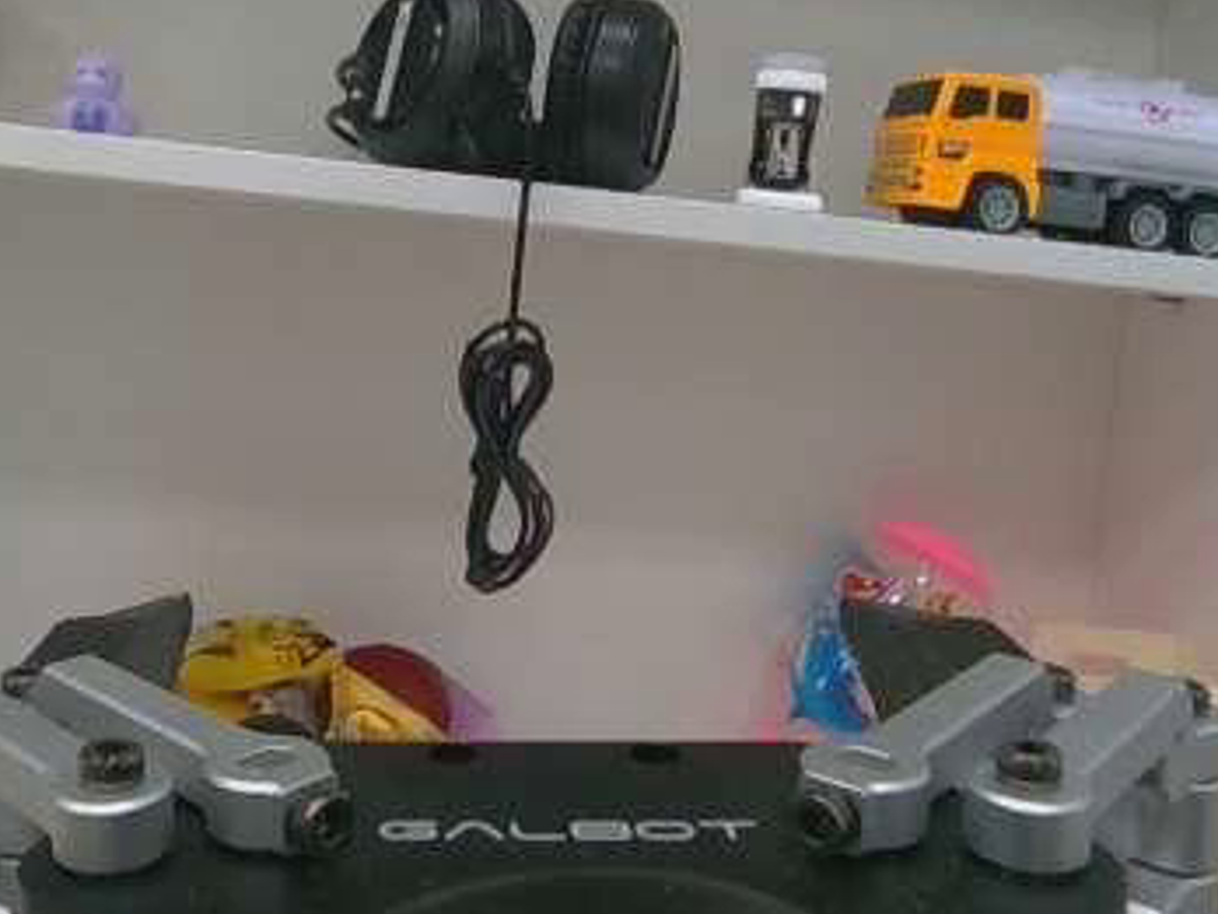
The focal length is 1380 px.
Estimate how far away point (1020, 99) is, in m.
0.71
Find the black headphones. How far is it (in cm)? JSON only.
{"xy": [435, 78], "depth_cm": 63.1}
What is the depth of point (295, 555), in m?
0.85
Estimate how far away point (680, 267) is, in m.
0.87
